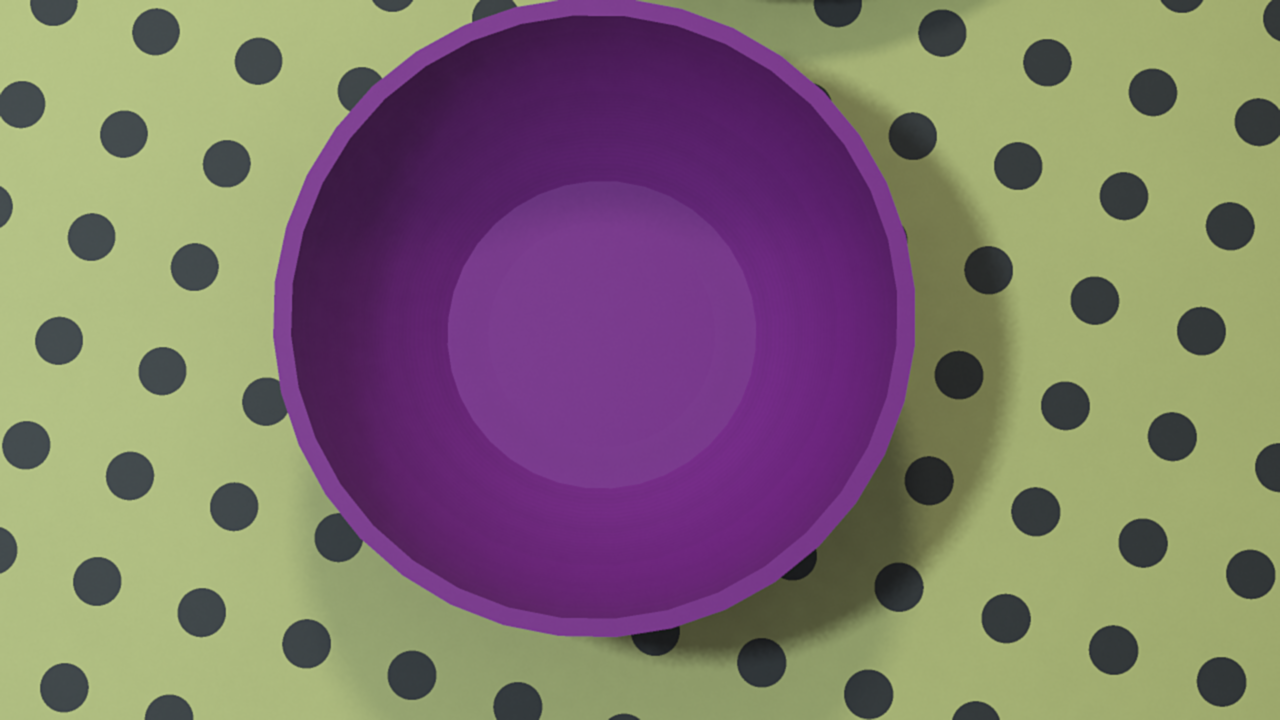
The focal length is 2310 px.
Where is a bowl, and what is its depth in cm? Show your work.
Location: (594, 317)
Opposite edges: (274, 318), (914, 318)
Size in pixels = 914 − 274 = 640 px
Real size ≈ 10.6 cm
Distance from the camera = focal length × real size / size in pixels = 2310 × 10.6 / 640 = 38.3 cm
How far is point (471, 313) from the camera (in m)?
0.42
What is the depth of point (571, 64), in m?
0.40
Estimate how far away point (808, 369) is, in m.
0.41
